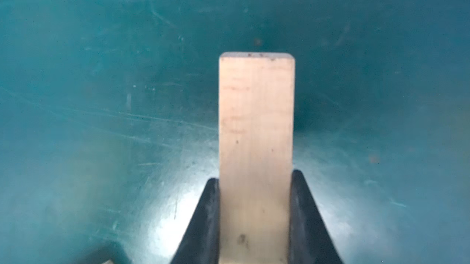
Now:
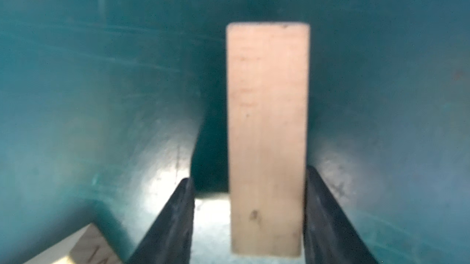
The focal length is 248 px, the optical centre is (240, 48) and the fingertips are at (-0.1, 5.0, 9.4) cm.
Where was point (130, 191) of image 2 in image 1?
[140, 235]
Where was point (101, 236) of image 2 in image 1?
out of view
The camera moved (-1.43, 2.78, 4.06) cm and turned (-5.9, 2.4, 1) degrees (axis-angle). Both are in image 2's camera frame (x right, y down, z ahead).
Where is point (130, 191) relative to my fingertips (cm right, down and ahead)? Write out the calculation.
Same point in image 1: (140, 235)
Lens distortion: small, but non-square pixels can throw off triangulation
Estimated depth ≈ 9.8 cm
Right of the camera ≈ -4.4 cm
Down from the camera ≈ 5.3 cm
Offset = (right, down, depth) − fingertips = (-4.4, 5.3, 9.8) − (-0.1, 5.0, 9.4) = (-4.3, 0.3, 0.4) cm
Would closing now pinch that exact spot? maybe
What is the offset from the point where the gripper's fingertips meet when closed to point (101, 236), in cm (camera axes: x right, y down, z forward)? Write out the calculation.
Same point in image 1: out of view, so can't triangulate
Estimated depth ≈ 10.1 cm
Right of the camera ≈ -5.7 cm
Down from the camera ≈ 7.2 cm
Offset = (right, down, depth) − fingertips = (-5.7, 7.2, 10.1) − (-0.1, 5.0, 9.4) = (-5.6, 2.2, 0.7) cm
Would closing now pinch that exact spot? no
